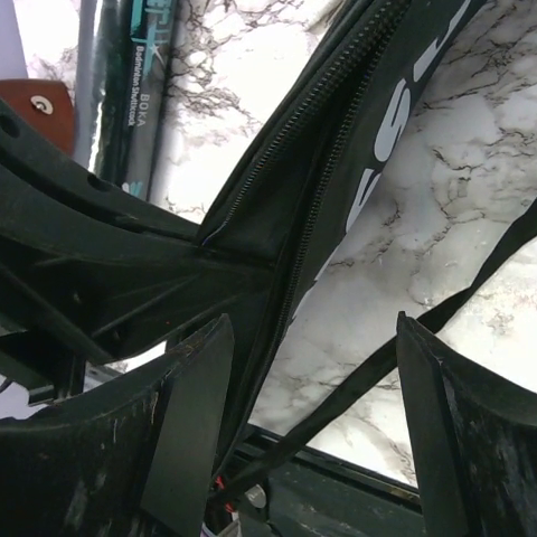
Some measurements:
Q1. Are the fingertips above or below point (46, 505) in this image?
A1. above

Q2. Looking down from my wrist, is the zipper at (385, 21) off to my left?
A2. no

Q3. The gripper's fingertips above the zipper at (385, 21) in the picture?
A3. no

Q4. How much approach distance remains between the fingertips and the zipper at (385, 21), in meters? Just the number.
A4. 0.055

